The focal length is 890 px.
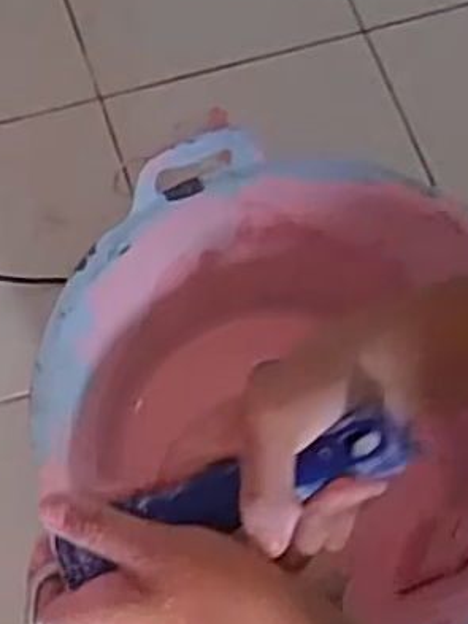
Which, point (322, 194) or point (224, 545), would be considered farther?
point (322, 194)

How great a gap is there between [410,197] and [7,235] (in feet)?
1.359

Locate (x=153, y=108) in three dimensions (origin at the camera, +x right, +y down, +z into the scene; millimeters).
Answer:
(-89, -214, 1004)

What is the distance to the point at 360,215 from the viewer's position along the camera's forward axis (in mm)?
800

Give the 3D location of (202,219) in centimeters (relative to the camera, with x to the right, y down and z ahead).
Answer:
(-2.8, -7.4, 76.7)

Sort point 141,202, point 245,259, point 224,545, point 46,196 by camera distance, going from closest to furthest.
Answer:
point 224,545 → point 141,202 → point 245,259 → point 46,196

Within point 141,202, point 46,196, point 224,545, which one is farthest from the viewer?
point 46,196

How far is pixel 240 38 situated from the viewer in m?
1.469

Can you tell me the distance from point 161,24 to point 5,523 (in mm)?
858

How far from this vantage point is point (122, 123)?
99.0 centimetres

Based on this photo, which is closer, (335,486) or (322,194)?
(335,486)

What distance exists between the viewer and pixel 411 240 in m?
0.810

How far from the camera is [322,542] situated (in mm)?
369

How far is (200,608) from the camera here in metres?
0.336

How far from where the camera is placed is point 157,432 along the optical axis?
0.877 metres

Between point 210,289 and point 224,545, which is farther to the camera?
point 210,289

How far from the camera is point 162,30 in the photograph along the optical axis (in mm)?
1411

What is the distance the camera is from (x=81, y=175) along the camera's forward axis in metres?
0.964

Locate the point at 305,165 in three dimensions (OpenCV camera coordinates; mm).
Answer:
(58, -117, 776)

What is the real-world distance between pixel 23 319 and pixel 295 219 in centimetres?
28.8

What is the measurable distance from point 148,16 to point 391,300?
729mm

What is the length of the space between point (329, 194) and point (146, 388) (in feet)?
0.825

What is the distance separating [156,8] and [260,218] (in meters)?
0.698
